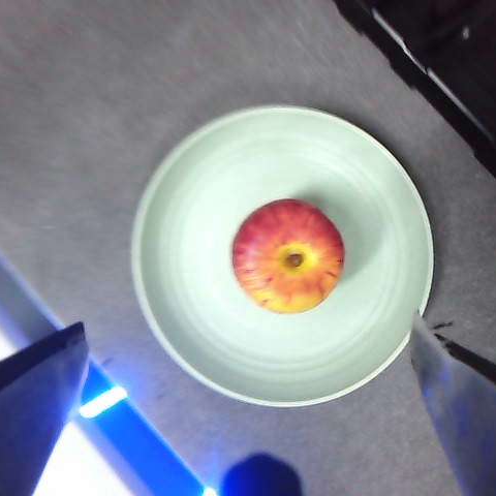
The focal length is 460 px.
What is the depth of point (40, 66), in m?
0.34
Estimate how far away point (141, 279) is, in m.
0.32
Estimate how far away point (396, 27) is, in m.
0.30
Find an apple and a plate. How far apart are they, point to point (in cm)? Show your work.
Apple: at (287, 255), depth ≈ 26.6 cm
Plate: at (195, 207), depth ≈ 32.6 cm
Offset across the image ≈ 6.9 cm
Depth offset = 32.6 - 26.6 = 6.0 cm
Total distance = √(offset across the image² + depth offset²) = √(6.9² + 6.0²) = 9.1 cm
